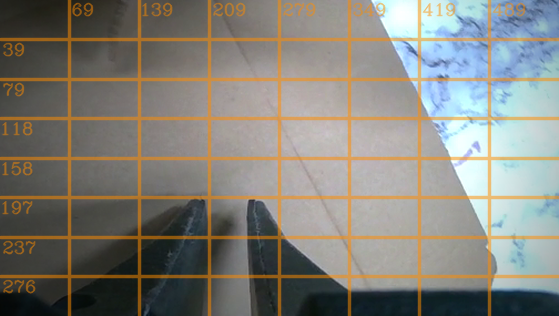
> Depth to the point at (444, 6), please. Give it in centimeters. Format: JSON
{"answer_cm": 22.5}
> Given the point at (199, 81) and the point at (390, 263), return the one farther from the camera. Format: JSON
{"answer": "point at (390, 263)"}
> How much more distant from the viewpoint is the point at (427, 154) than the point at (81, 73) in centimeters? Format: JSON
{"answer_cm": 6.5}
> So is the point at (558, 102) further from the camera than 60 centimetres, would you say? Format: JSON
{"answer": false}
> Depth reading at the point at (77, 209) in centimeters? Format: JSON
{"answer_cm": 13.5}
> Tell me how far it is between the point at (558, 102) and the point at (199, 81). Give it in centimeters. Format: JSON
{"answer_cm": 20.2}
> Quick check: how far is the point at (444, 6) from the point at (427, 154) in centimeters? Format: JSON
{"answer_cm": 7.3}
